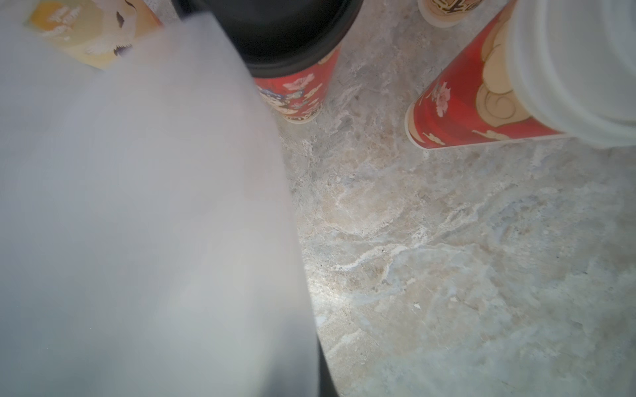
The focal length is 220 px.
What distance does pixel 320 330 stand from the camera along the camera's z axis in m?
0.28

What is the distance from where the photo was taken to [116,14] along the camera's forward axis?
16.1cm

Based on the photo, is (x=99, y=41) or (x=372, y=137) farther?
(x=372, y=137)

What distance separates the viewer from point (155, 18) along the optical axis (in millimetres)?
211

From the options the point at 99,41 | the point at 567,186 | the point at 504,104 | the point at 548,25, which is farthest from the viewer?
the point at 567,186

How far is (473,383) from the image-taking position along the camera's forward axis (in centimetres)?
27.7

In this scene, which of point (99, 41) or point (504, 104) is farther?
point (99, 41)

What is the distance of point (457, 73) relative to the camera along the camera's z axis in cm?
14.4

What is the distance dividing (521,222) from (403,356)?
0.20 meters

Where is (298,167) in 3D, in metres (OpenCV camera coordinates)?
(-0.007, -0.035, 0.272)

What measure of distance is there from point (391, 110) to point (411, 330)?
0.828 feet

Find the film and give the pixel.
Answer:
[138, 206]

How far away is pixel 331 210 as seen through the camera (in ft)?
0.89

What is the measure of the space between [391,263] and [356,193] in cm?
9.1

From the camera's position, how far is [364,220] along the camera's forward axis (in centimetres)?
27.0

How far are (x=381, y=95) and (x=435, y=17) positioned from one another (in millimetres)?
84

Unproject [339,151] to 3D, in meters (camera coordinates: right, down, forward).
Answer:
(0.042, -0.053, 0.266)

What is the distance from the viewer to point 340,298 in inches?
11.01
